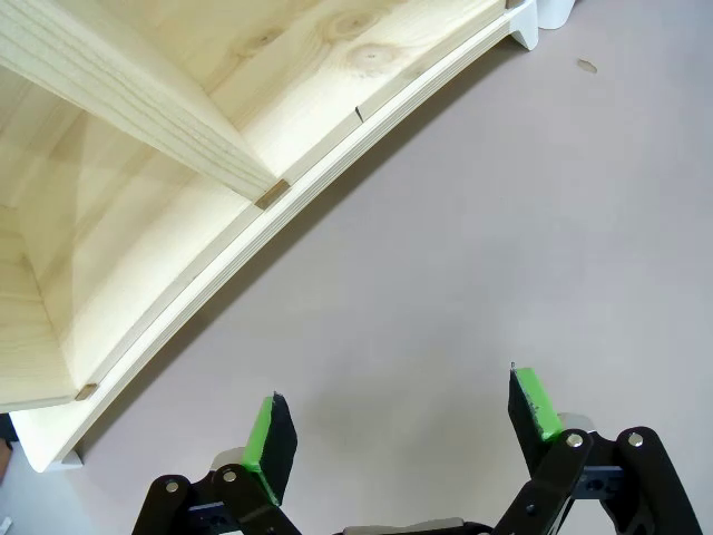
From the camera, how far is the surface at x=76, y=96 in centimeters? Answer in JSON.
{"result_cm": 8.8}
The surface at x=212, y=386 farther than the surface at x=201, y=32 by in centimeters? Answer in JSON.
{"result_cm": 5.0}
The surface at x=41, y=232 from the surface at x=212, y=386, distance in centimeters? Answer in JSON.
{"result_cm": 17.9}
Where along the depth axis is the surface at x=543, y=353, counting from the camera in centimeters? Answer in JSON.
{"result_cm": 22.2}
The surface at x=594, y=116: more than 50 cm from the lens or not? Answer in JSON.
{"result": false}
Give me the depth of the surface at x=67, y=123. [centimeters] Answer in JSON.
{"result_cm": 23.9}
